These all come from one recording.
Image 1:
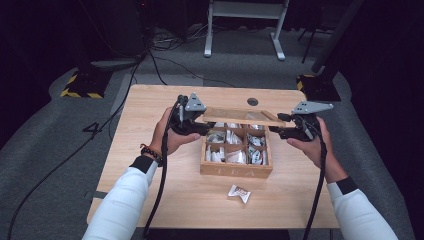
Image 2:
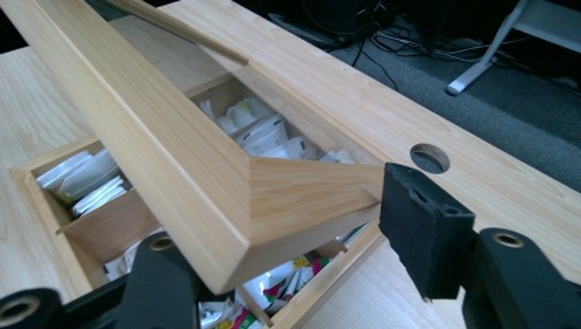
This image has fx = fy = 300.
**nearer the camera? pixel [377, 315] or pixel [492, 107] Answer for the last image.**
Pixel [377, 315]

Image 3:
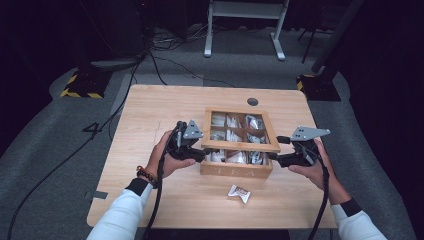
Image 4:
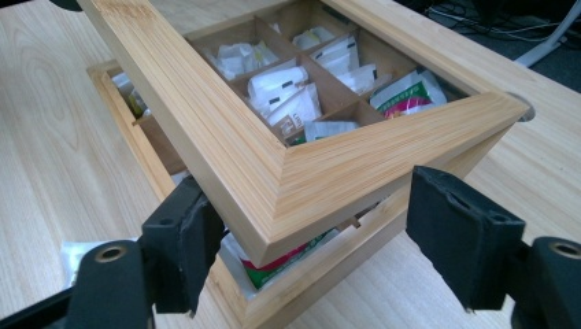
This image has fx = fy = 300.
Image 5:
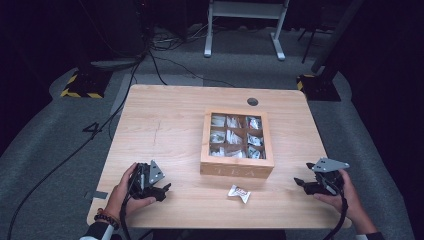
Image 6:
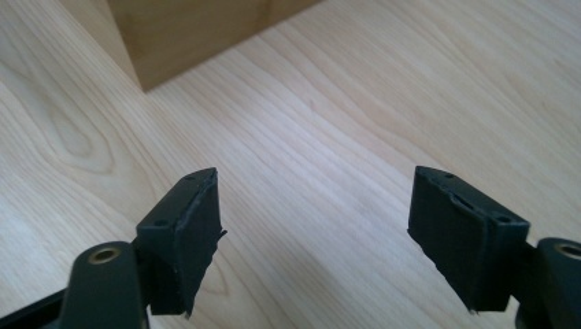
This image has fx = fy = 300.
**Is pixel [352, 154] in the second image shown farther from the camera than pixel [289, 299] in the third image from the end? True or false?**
True

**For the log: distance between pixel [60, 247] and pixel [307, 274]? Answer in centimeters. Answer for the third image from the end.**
19.7 centimeters

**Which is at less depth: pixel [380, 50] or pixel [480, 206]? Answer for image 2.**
Pixel [480, 206]

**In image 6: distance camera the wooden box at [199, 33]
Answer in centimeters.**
15.3 centimeters

